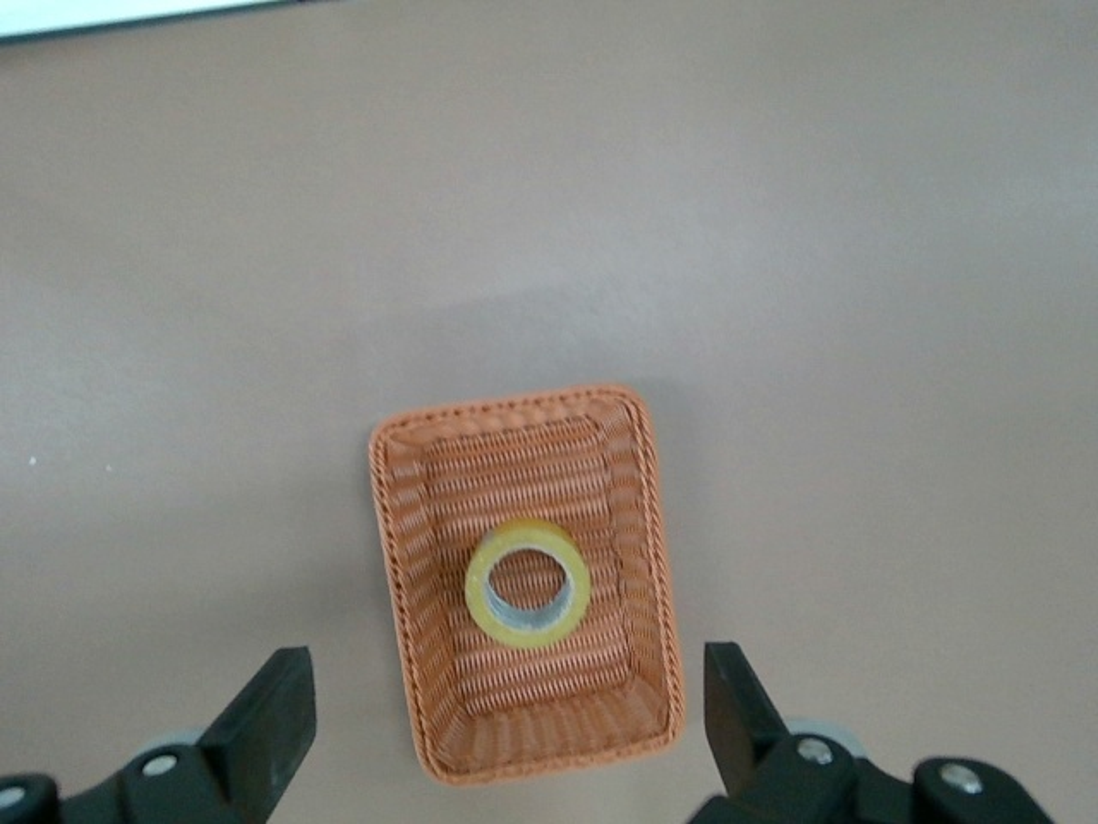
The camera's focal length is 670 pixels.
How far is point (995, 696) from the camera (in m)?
0.67
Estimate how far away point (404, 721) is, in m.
0.64
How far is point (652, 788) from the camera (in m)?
0.66
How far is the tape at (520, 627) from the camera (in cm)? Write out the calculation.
True size ≈ 11.5 cm
Opposite edges: (527, 519), (527, 648)
Size in pixels = 648 − 519 = 129 px
Depth = focal length × true size / size in pixels = 670 × 11.5 / 129 = 59.7 cm
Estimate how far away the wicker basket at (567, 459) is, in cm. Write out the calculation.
True size ≈ 33.9 cm
Opposite edges: (504, 400), (557, 770)
Size in pixels = √((557 − 504)² + (770 − 400)²) = 374 px
Depth = focal length × true size / size in pixels = 670 × 33.9 / 374 = 60.7 cm
